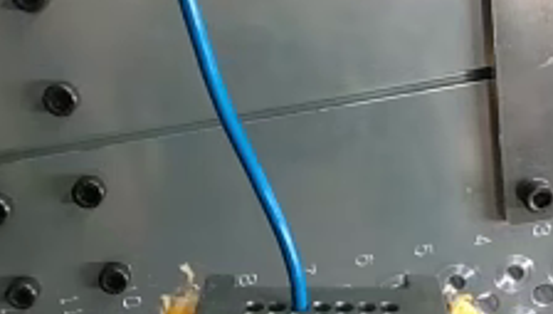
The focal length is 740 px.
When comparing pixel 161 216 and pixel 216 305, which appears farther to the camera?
pixel 161 216

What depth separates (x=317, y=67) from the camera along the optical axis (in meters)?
0.23

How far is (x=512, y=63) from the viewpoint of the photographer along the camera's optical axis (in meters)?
0.22

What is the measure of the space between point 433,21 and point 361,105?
33 millimetres

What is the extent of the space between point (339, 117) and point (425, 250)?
0.06 meters

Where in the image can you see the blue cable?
(233, 114)

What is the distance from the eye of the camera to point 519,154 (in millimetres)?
233

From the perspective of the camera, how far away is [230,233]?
24.4cm

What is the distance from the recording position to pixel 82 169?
237mm

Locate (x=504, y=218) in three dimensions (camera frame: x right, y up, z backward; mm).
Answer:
(76, -20, -243)

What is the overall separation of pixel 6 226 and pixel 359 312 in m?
0.16

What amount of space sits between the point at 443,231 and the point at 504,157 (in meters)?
0.03

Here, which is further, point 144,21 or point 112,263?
point 112,263

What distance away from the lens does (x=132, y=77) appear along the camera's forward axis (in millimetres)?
229

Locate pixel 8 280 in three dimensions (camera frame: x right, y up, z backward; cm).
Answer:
(-8.8, -4.1, -24.8)

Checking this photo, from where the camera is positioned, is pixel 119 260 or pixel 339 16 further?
pixel 119 260

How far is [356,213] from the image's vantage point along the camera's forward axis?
243 mm

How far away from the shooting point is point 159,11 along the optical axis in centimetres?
22.3
